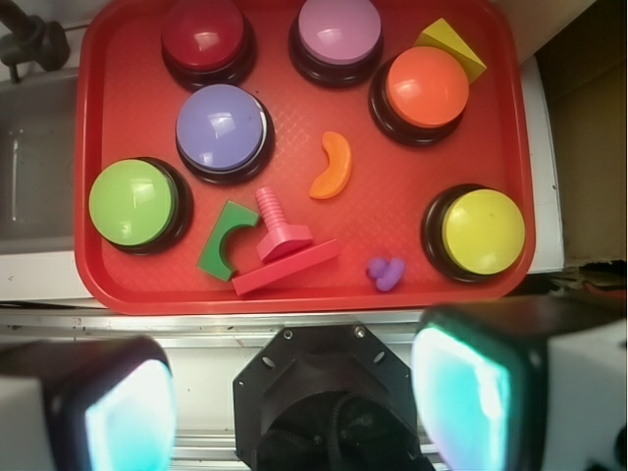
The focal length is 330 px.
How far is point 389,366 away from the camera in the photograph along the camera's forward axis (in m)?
0.262

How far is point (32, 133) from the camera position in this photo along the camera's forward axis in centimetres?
29.3

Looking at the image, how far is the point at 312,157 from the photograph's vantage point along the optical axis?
0.956ft

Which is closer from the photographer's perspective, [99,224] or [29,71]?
[99,224]

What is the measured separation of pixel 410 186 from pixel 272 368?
0.199 meters

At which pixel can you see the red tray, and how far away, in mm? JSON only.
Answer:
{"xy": [392, 201], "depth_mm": 291}

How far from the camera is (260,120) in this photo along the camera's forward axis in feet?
0.863

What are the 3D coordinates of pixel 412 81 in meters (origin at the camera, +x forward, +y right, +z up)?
(0.263, 0.095, 0.132)

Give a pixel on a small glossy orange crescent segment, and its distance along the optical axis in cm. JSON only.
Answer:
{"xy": [335, 165], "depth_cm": 27.8}

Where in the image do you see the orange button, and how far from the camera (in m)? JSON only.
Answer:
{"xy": [426, 87], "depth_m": 0.263}

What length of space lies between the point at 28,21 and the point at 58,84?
0.063m

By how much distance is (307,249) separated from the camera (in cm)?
26.2

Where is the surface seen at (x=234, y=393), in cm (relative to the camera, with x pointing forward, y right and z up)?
(26.6, -5.4, -12.8)

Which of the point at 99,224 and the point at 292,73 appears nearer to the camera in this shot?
the point at 99,224

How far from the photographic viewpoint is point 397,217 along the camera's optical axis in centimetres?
29.1

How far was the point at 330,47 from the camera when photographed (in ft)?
0.866

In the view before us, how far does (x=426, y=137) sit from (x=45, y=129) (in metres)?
0.357

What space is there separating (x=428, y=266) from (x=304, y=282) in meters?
0.112

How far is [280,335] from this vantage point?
269mm
